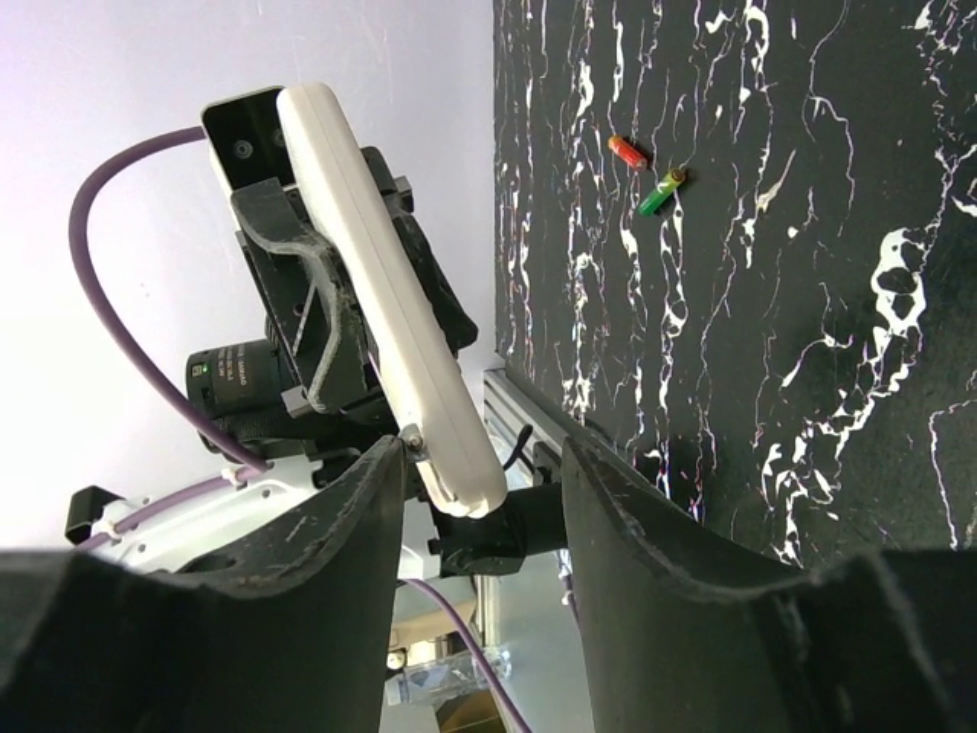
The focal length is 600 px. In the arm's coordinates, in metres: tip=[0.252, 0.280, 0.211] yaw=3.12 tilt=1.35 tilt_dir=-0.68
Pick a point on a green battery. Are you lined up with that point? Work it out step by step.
Green battery: pixel (673, 179)
Where the gripper would land if lowered straight down: (487, 450)
Error right in the image ≈ -0.209 m (as if seen from straight overhead; perspective puts the point's pixel right of the landing spot)
Error up in the image ≈ 0.087 m
Image right, in the arm's axes = (cos(yaw), sin(yaw)) = (cos(3.12), sin(3.12)) = (-1.000, 0.022)
Image up, in the arm's axes = (-sin(yaw), cos(yaw)) = (-0.022, -1.000)
Move = error right · image right + error up · image up = -0.209 · (-1.000, 0.022) + 0.087 · (-0.022, -1.000) = (0.207, -0.092) m
Goal = tip + move = (0.252, 0.280) + (0.207, -0.092) = (0.459, 0.188) m
Distance to move = √(0.207² + (-0.092)²) = 0.227 m
Lined up (within 0.02 m)? 0.227 ≥ 0.02, so no
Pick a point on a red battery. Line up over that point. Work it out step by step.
Red battery: pixel (629, 153)
Where the gripper would land if lowered straight down: (487, 450)
Error right in the image ≈ -0.262 m (as if seen from straight overhead; perspective puts the point's pixel right of the landing spot)
Error up in the image ≈ 0.108 m
Image right, in the arm's axes = (cos(yaw), sin(yaw)) = (cos(3.12), sin(3.12)) = (-1.000, 0.022)
Image up, in the arm's axes = (-sin(yaw), cos(yaw)) = (-0.022, -1.000)
Move = error right · image right + error up · image up = -0.262 · (-1.000, 0.022) + 0.108 · (-0.022, -1.000) = (0.260, -0.114) m
Goal = tip + move = (0.252, 0.280) + (0.260, -0.114) = (0.512, 0.166) m
Distance to move = √(0.260² + (-0.114)²) = 0.284 m
Lined up before the move (within 0.02 m)? 0.284 ≥ 0.02, so no
